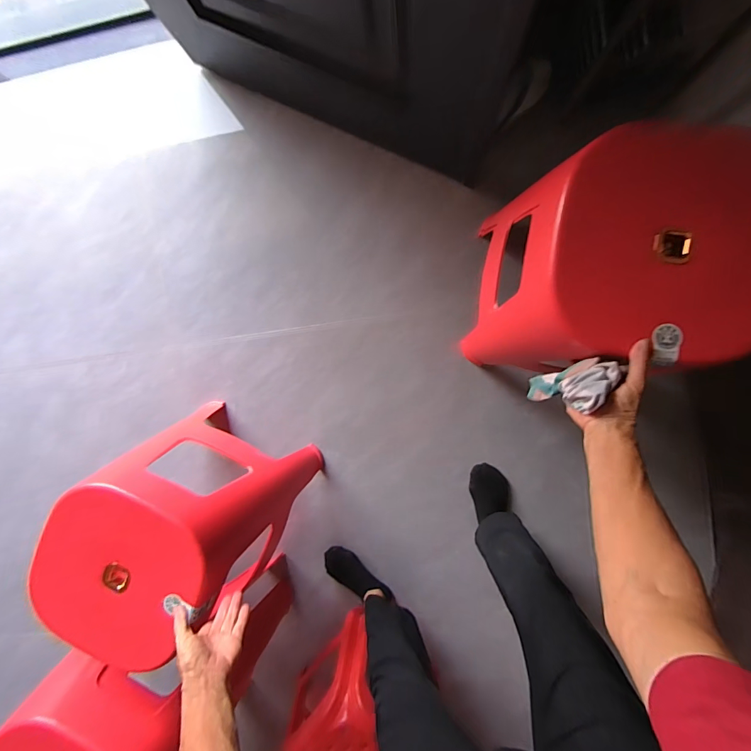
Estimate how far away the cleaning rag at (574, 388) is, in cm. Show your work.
Edge pixels: (529, 399), (626, 367)
Real size ≈ 13.5 cm
Size in pixels = √((626 − 529)² + (399 − 367)²) = 102 px
Focal length ≈ 390 px
Distance = focal length × real size ÷ size in pixels = 390 × 13.5 ÷ 102 = 51.6 cm
